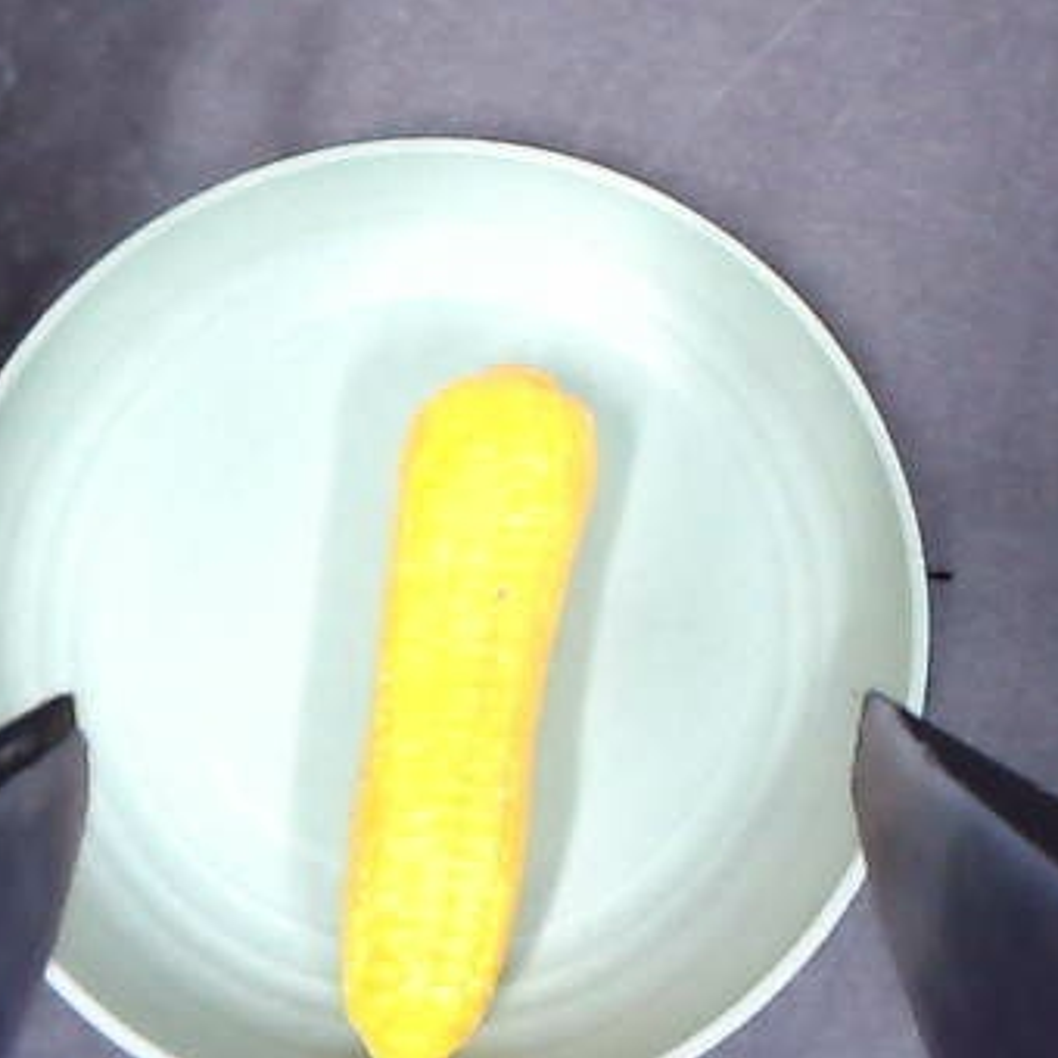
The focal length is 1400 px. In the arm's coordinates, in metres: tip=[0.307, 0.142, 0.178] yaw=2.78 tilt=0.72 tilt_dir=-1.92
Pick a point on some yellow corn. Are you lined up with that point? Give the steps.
Yellow corn: pixel (468, 698)
Where the gripper would land if lowered straight down: (473, 842)
Error right in the picture ≈ -0.002 m
Error up in the picture ≈ 0.025 m
Picture right, in the arm's axes = (cos(yaw), sin(yaw)) = (cos(2.78), sin(2.78)) = (-0.935, 0.354)
Picture up, in the arm's axes = (-sin(yaw), cos(yaw)) = (-0.354, -0.935)
Move = error right × picture right + error up × picture up = -0.002 × (-0.935, 0.354) + 0.025 × (-0.354, -0.935) = (-0.007, -0.024) m
New position = tip + move = (0.307, 0.142) + (-0.007, -0.024) = (0.300, 0.118) m
Length of the move = √((-0.007)² + (-0.024)²) = 0.025 m
Lined up (within 0.02 m)? 0.025 ≥ 0.02, so no
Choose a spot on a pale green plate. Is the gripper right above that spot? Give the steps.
Pale green plate: pixel (138, 465)
Where the gripper would land if lowered straight down: (473, 842)
Error right in the picture ≈ -0.076 m
Error up in the picture ≈ 0.081 m
Picture right, in the arm's axes = (cos(yaw), sin(yaw)) = (cos(2.78), sin(2.78)) = (-0.935, 0.354)
Picture up, in the arm's axes = (-sin(yaw), cos(yaw)) = (-0.354, -0.935)
Move = error right × picture right + error up × picture up = -0.076 × (-0.935, 0.354) + 0.081 × (-0.354, -0.935) = (0.042, -0.103) m
New position = tip + move = (0.307, 0.142) + (0.042, -0.103) = (0.349, 0.039) m
Length of the move = √(0.042² + (-0.103)²) = 0.111 m
Lined up (within 0.02 m)? 0.111 ≥ 0.02, so no
